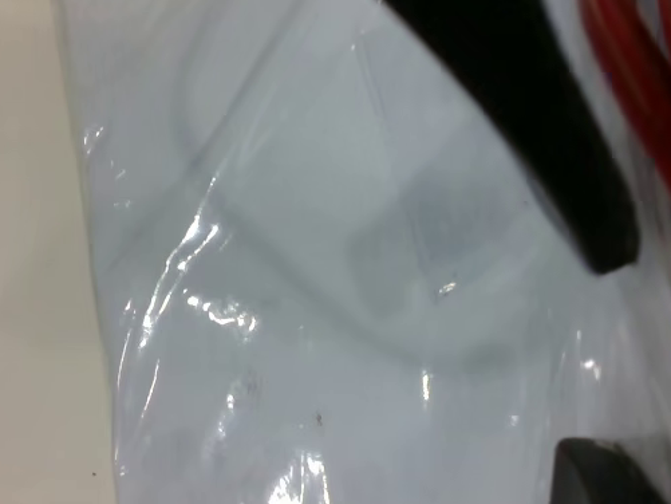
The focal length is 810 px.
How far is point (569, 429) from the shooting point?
0.18 meters

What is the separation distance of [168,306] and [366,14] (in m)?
0.12

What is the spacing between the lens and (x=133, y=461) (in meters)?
0.25

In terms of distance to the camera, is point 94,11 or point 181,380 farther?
point 94,11

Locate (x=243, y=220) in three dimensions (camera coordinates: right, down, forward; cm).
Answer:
(-3.0, -1.0, 26.3)

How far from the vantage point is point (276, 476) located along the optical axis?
0.758 ft

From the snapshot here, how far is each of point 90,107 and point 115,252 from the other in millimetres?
62

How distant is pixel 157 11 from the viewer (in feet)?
1.00

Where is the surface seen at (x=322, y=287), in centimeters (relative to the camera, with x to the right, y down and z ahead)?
(-0.4, 1.1, 24.5)

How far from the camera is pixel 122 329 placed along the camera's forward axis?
263 mm

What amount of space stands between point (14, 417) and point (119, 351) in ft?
0.15

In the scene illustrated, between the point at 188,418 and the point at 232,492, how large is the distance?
0.088 ft

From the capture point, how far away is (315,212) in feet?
0.83

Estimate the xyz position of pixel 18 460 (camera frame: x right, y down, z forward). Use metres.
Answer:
(-0.103, 0.068, 0.262)

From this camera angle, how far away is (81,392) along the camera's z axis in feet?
0.86

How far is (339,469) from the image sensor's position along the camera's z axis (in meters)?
0.23

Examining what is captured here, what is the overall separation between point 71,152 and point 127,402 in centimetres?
10.1

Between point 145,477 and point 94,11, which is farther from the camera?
point 94,11

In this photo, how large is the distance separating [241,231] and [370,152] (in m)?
0.05

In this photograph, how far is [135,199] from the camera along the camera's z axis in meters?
0.28
